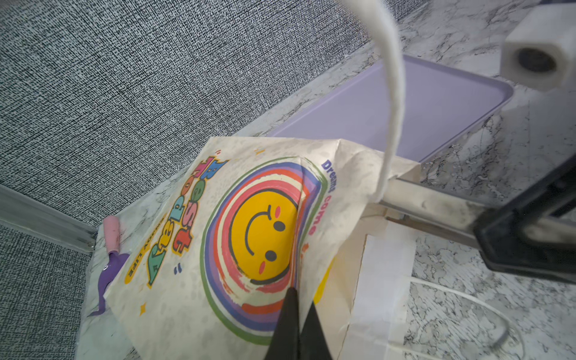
Prompt: How far from the camera would you say the point at 62,233 is? Report lengths in inches. Digits only.
Response: 17.6

Prompt: What distance is the point at 123,107 from the camera at? Report lengths in inches. Digits only.
Response: 16.4

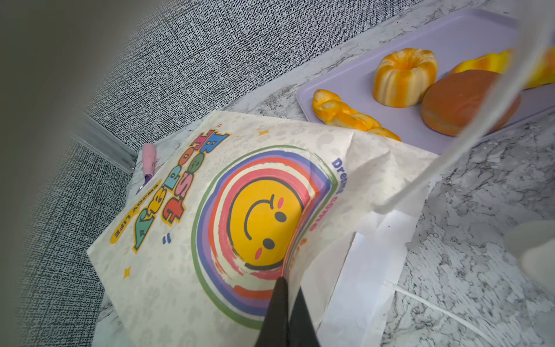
Prompt: How far from the camera would you say the point at 193,152 is? Report lengths in inches. Digits only.
Response: 8.2

Prompt: What distance is the point at 421,324 from the camera at? Report lengths in inches. Digits only.
Response: 7.1

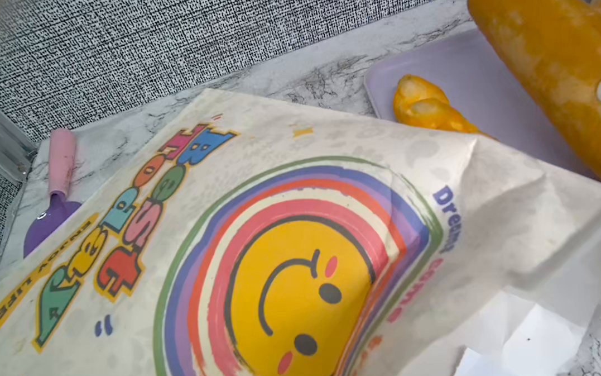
Prompt: How far from the camera would you say the point at 90,303 is? Report lengths in inches. Digits only.
Response: 6.7

Prompt: What distance is the point at 398,157 from the camera at? Report lengths in inches. Digits only.
Response: 5.7

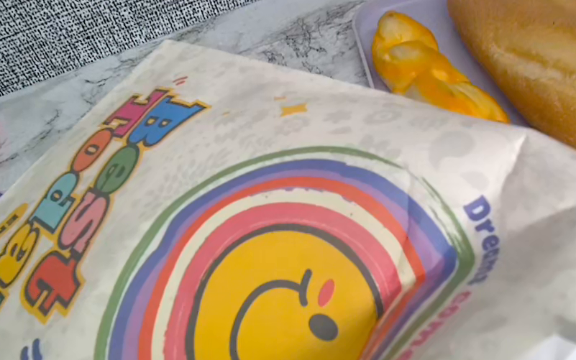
Prompt: How far from the camera would you say the point at 567,26 is? Report lengths in inches. Digits only.
Response: 12.1

Prompt: What distance is the point at 98,32 from the camera at? Report lengths in inches. Digits only.
Response: 21.6

